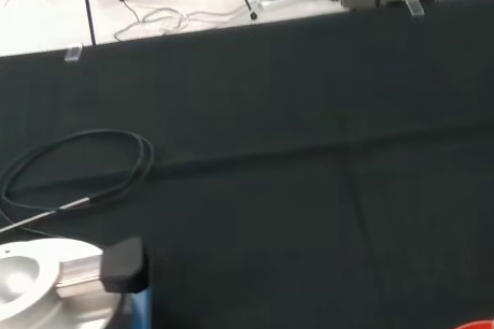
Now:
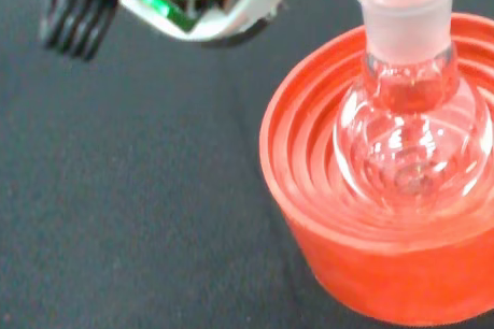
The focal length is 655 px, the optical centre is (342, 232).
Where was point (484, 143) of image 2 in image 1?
out of view
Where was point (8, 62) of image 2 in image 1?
[262, 269]
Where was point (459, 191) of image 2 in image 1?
out of view
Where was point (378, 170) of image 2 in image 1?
out of view
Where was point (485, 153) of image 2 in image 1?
out of view
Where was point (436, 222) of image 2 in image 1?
out of view
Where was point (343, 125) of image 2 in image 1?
out of view
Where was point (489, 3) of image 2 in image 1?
out of view
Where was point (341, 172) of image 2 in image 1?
out of view
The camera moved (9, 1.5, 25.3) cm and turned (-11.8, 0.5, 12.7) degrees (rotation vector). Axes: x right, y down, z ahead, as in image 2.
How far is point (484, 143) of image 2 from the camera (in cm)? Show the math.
Same point in image 1: out of view, so can't triangulate
Depth by eye ≈ 20.1 cm
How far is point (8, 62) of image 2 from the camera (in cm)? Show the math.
Same point in image 1: (262, 269)
Lens distortion: small
Corrected for the turn = (262, 269) rotated by (11.8, -0.5, -12.7) degrees = (251, 152)
Parallax in x = 251 - 8 = 243 px
Pixels from centre = 251 - 342 = -91 px
Depth = (focal length × move right - pixels from centre × move ahead) / parallax = (655 × 9 - (-91) × 25.3) / 243 = (5895 - (-2302.3)) / 243 = 8197.3 / 243 = 33.7 cm
